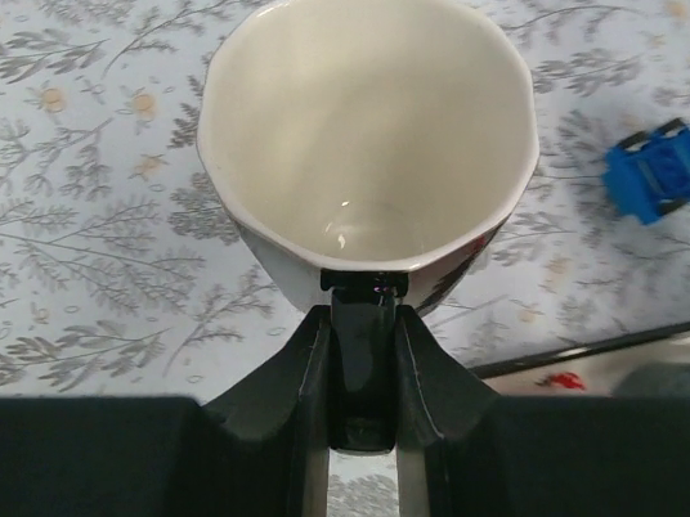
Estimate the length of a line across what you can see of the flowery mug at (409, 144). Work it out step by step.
Physical span ≈ 7.9 cm
Edge pixels: (197, 142), (537, 146)
Span in the image = √((537 − 197)² + (146 − 142)²) = 340 px
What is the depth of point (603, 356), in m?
0.359
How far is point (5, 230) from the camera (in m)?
0.336
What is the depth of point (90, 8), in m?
0.378
